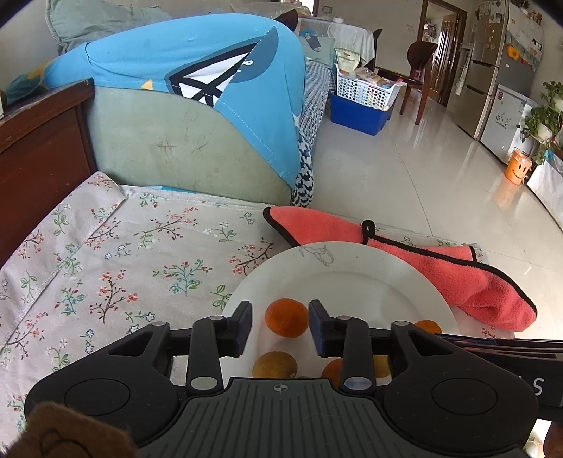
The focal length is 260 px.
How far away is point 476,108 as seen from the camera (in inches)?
77.66

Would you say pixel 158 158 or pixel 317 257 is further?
pixel 158 158

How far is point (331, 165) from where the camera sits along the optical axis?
3.674 ft

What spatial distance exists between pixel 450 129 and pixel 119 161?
2.954 meters

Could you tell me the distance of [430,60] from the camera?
152.6 cm

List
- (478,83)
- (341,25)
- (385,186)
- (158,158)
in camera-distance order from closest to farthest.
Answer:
(158,158), (385,186), (341,25), (478,83)

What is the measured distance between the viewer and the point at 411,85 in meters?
1.665

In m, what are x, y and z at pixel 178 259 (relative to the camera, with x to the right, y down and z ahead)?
(-0.106, 0.016, 0.256)

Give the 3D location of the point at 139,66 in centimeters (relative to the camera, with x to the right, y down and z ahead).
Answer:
(-17.1, -21.3, 22.8)

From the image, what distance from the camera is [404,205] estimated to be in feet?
3.150

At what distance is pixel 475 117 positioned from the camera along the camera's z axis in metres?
2.020

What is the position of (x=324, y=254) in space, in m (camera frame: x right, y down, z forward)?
(0.040, 0.010, 0.242)

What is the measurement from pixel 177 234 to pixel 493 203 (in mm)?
1588

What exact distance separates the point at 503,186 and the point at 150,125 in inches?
81.96

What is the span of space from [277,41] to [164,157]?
0.681ft

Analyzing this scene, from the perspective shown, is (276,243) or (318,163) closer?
(276,243)

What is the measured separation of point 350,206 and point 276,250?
690mm

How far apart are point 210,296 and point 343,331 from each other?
153 mm

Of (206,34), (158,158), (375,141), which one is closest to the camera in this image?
(206,34)

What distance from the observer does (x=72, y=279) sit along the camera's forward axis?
214 millimetres

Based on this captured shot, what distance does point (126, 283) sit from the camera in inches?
8.75

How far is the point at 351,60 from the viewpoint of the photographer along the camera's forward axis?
4.065 feet

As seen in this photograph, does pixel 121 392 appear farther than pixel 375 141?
No
